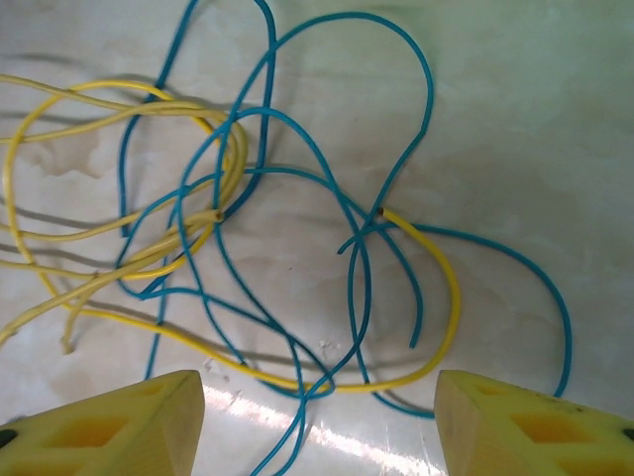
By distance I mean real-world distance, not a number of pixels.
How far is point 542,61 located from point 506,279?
7.3 centimetres

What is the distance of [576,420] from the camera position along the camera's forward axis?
67 millimetres

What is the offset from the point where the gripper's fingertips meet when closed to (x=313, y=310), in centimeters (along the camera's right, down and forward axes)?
(-0.2, -0.9, 5.5)

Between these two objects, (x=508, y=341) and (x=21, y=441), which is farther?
(x=508, y=341)

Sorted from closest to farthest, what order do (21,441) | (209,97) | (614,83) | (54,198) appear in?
(21,441) → (614,83) → (209,97) → (54,198)

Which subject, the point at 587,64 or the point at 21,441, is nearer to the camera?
the point at 21,441

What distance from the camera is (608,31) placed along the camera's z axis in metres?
0.122

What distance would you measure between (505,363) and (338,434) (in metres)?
0.065

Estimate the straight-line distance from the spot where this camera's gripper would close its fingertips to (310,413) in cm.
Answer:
6.2

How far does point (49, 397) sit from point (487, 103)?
0.232 m

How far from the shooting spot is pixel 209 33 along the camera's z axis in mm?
167

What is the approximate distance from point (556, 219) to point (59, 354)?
220mm

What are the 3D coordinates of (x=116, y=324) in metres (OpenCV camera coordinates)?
(-0.092, 0.038, 0.177)

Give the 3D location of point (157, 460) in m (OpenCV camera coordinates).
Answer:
(-0.029, 0.040, 0.071)

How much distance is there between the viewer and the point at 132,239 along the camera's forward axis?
0.176 m

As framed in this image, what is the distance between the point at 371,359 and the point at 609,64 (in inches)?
4.88

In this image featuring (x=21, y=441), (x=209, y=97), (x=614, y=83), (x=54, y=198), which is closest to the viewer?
(x=21, y=441)

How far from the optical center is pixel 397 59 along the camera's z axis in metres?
0.142

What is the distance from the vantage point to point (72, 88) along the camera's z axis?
187 millimetres

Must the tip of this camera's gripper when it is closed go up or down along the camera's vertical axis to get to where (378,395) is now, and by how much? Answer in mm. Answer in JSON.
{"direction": "down", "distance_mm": 19}

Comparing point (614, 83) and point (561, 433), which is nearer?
point (561, 433)

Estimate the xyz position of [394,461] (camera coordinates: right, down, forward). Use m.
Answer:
(0.028, 0.078, 0.137)

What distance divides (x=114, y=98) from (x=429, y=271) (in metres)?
0.162

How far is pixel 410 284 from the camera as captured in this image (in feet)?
0.453

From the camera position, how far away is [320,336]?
0.484ft

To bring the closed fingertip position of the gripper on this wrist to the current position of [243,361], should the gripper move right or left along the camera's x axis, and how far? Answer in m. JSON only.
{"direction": "left", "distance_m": 0.030}

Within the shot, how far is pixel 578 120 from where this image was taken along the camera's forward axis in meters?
0.124
